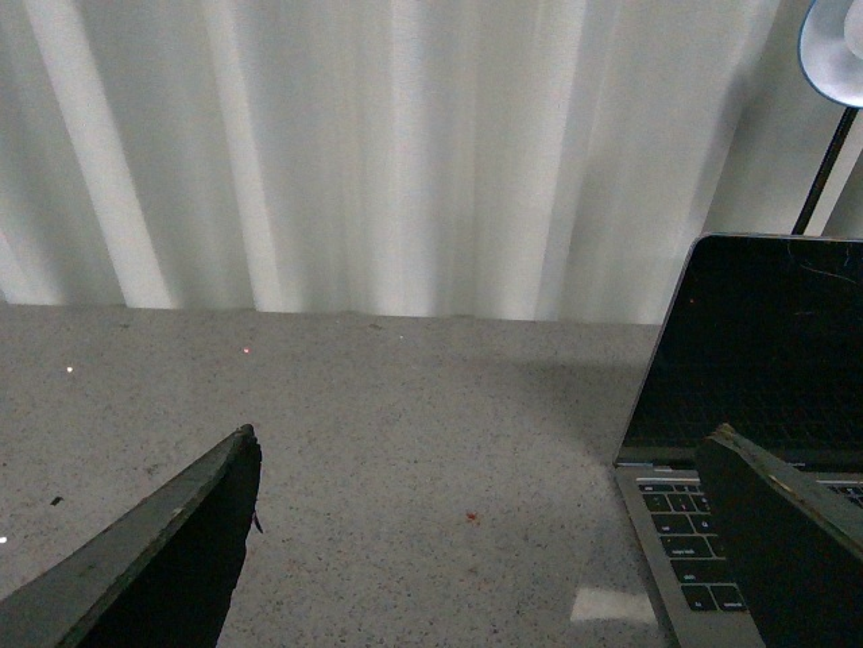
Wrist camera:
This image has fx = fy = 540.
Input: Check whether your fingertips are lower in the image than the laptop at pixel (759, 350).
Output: Yes.
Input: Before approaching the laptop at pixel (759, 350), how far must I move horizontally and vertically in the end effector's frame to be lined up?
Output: Right 209 millimeters; down 118 millimeters.
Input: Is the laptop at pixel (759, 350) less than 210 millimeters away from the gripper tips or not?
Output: No.
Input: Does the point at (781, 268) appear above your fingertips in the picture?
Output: Yes.
